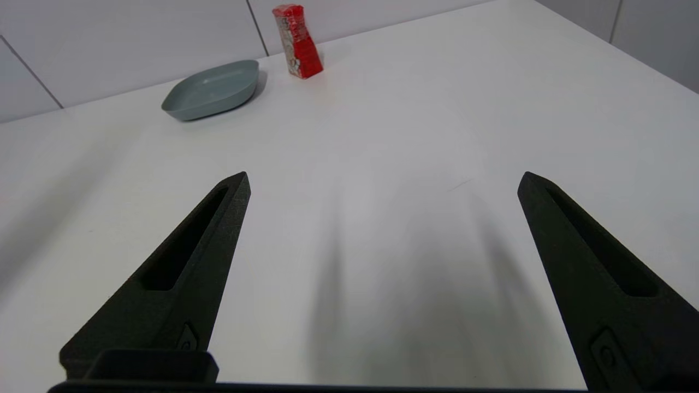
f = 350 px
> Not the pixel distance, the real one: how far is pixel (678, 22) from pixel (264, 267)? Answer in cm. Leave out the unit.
61.7
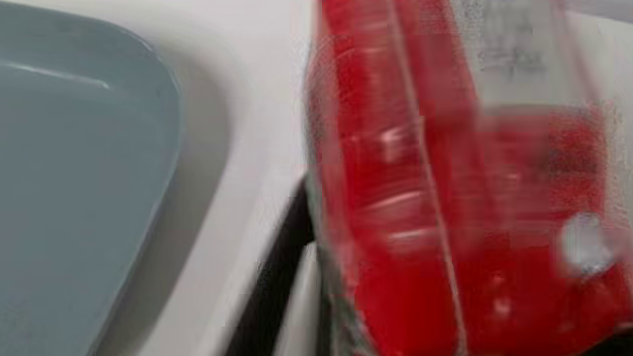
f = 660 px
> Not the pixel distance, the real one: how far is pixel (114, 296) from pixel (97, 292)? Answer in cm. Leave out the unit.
1.4
